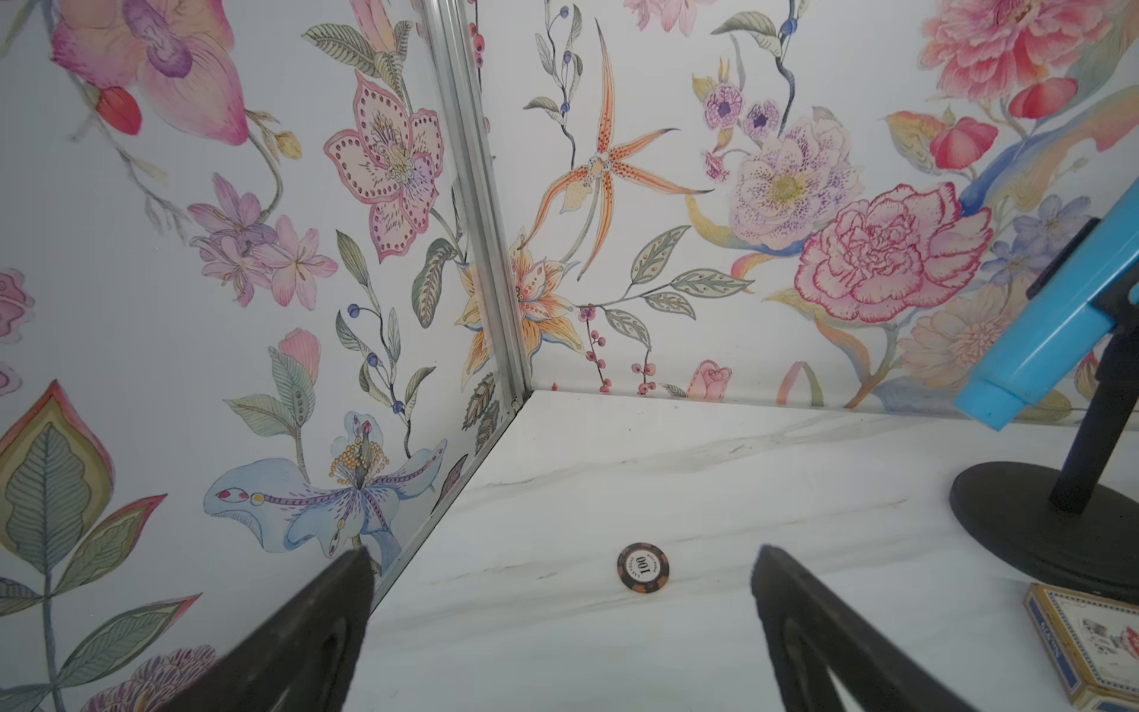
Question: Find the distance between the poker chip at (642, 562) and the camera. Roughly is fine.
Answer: 32 cm

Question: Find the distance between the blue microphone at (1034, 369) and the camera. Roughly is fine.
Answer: 22 cm

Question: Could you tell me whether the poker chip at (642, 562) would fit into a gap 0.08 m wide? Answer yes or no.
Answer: yes

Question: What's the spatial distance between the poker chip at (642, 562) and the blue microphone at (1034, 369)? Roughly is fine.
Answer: 27 cm

